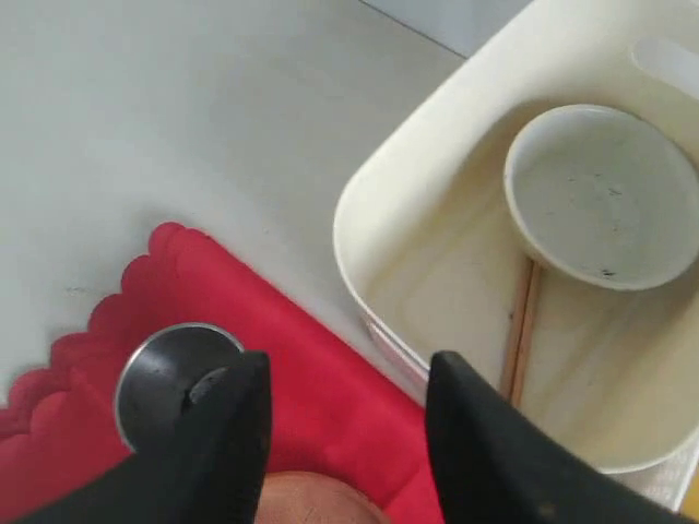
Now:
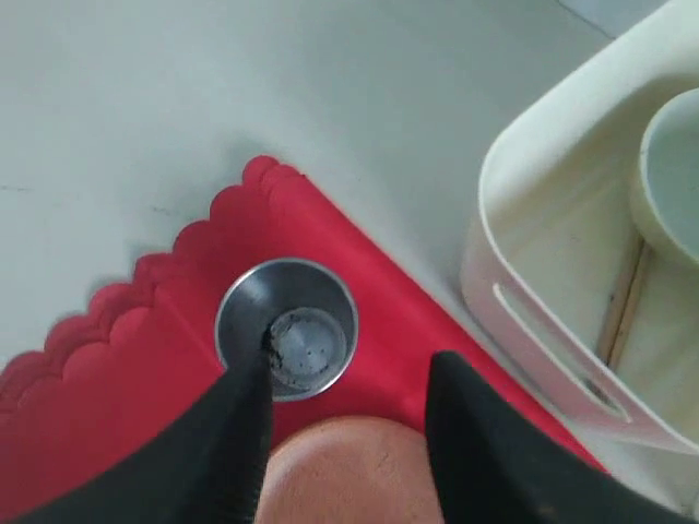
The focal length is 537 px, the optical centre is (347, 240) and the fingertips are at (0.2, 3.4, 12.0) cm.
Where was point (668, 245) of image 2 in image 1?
[543, 260]
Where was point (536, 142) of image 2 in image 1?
[399, 182]
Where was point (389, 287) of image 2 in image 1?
[300, 336]
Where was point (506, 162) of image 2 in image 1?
[369, 205]
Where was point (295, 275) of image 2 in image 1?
[197, 340]
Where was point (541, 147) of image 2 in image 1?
[408, 185]
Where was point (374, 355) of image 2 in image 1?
[289, 406]
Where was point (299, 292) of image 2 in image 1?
[207, 355]
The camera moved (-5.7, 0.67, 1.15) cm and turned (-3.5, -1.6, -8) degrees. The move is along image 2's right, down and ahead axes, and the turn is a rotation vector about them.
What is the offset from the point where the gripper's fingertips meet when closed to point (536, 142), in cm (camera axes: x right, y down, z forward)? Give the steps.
In image 1: (399, 182)
Lens distortion: small
Without the rotation = (399, 182) rotated by (3.5, 1.6, 8) degrees = (425, 157)
Shift in x = 425 - 536 = -111 px
Pixels from centre = 425 - 347 = 78 px
Depth = (focal length * move right - pixels from centre * move ahead) / shift = (537 * (-5.7) - 78 * 1.15) / (-111) = (-3060.9 - 89.7) / (-111) = -3150.6 / (-111) = 28.4 cm
Right of the camera = (x - centre x) * depth / focal length = (536 - 347) * 28.4 / 537 = 10.0 cm
Down from the camera = (y - centre y) * depth / focal length = (142 - 240) * 28.4 / 537 = -5.2 cm
Offset = (right, down, depth) - fingertips = (10.0, -5.2, 28.4) - (0.2, 3.4, 12.0) = (9.8, -8.6, 16.4) cm
If I closed now, would that point be between the fingertips? no
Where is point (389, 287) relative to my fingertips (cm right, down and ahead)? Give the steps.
In image 1: (300, 336)
Lens distortion: small
Without the rotation = (300, 336) rotated by (3.5, 1.6, 8) degrees = (305, 296)
Shift in x = 305 - 389 = -84 px
Pixels from centre = 305 - 347 = -42 px
Depth = (focal length * move right - pixels from centre * move ahead) / shift = (537 * (-5.7) - (-42) * 1.15) / (-84) = (-3060.9 - (-48.3)) / (-84) = -3012.6 / (-84) = 35.9 cm
Right of the camera = (x - centre x) * depth / focal length = (389 - 347) * 35.9 / 537 = 2.8 cm
Down from the camera = (y - centre y) * depth / focal length = (287 - 240) * 35.9 / 537 = 3.1 cm
Offset = (right, down, depth) - fingertips = (2.8, 3.1, 35.9) - (0.2, 3.4, 12.0) = (2.6, -0.3, 23.9) cm
If I closed now, would that point be between the fingertips? no
